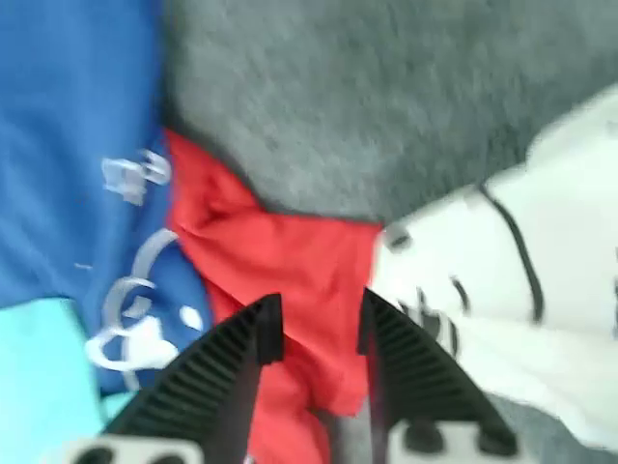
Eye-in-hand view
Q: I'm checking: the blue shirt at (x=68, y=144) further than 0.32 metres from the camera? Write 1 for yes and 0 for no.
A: 0
